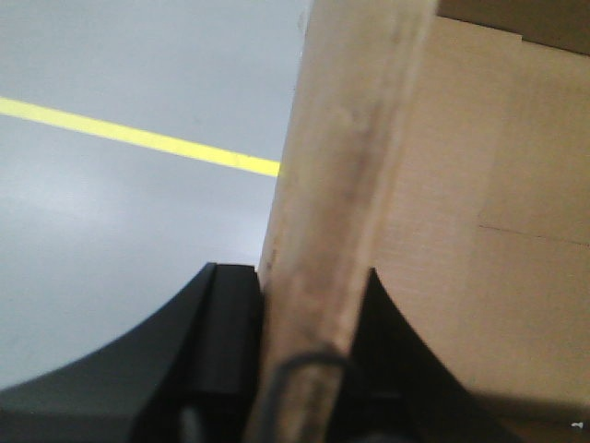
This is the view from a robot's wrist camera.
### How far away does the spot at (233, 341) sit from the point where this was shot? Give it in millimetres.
82 mm

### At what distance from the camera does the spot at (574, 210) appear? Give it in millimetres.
335 mm

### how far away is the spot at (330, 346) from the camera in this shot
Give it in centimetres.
6.3 cm

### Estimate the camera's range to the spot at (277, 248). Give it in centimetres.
10.2 cm

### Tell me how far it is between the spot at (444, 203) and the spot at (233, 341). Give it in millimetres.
265 mm

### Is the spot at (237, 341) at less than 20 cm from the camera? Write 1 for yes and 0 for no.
1

